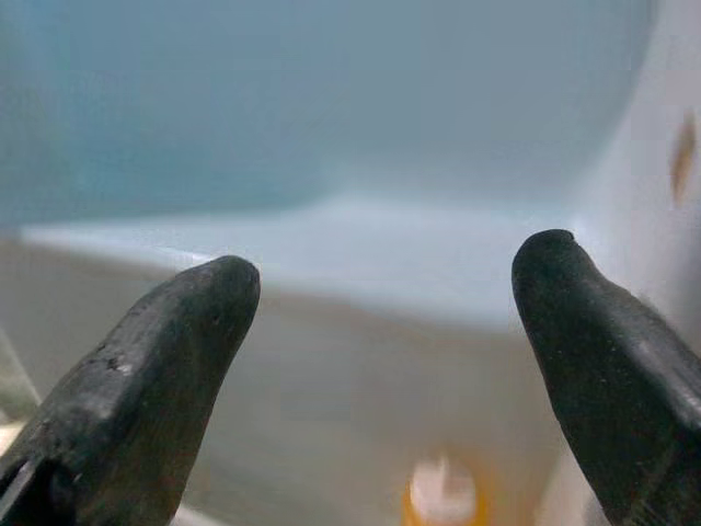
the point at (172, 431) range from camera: 2.6 inches.
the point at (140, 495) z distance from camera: 2.4 inches.
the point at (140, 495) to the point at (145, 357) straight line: 0.7 inches.
